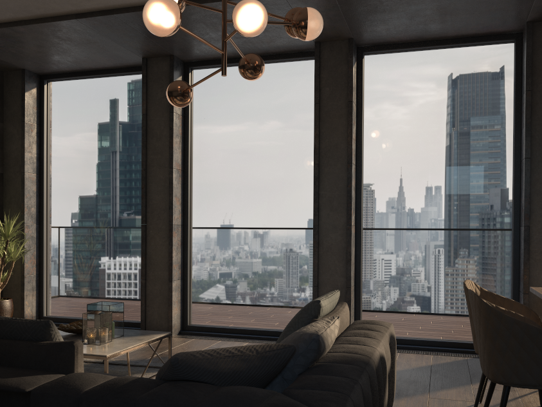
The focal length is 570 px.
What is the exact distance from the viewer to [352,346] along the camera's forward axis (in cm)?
262

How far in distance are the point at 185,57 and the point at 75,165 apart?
188 cm

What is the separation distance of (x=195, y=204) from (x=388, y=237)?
6.99 feet

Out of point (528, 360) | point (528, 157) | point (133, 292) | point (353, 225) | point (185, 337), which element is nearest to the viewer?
point (528, 360)

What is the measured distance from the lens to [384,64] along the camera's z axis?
228 inches

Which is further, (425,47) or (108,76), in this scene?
(108,76)

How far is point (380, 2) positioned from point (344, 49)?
36.6 inches

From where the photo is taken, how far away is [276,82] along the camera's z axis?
6.11 m

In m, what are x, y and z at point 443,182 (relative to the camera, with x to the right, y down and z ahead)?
(1.68, -0.20, 5.56)

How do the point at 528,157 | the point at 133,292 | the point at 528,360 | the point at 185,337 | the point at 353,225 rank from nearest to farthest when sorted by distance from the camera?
1. the point at 528,360
2. the point at 528,157
3. the point at 353,225
4. the point at 185,337
5. the point at 133,292

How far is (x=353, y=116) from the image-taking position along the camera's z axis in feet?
18.5

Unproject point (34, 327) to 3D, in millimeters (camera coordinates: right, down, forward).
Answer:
(-968, 506, 2290)

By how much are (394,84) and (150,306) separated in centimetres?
346

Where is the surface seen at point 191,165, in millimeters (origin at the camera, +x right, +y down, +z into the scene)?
(-888, -423, 6350)

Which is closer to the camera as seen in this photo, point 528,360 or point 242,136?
point 528,360

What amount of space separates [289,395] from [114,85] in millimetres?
5513

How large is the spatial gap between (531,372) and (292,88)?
4.05 meters

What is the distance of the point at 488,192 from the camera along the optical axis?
17.8 feet

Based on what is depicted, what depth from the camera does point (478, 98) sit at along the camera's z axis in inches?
217

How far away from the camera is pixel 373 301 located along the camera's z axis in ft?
18.7

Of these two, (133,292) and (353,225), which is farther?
(133,292)

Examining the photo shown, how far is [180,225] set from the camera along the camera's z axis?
6.23 m

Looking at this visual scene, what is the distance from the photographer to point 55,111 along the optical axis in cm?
690
